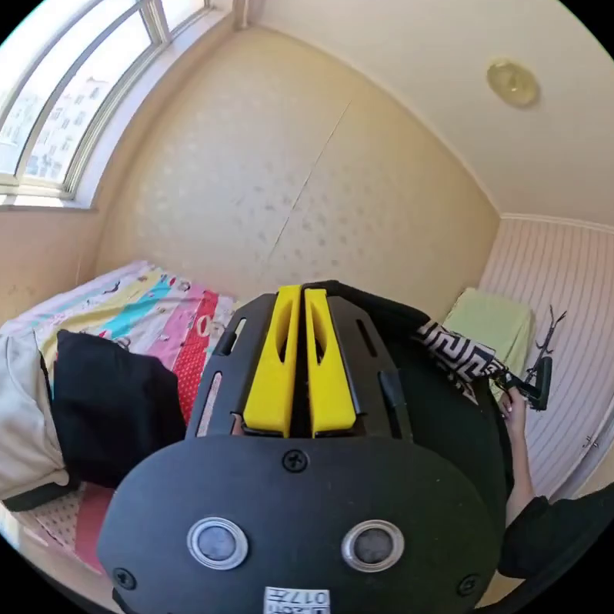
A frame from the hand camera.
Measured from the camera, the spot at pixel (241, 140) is 1170 mm away.
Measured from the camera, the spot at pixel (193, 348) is 868 mm away.
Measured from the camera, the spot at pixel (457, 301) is 2065 mm away.
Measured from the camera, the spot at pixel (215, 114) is 1051 mm away.
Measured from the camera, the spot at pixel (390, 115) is 1241 mm away.
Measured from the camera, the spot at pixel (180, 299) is 1146 mm away.
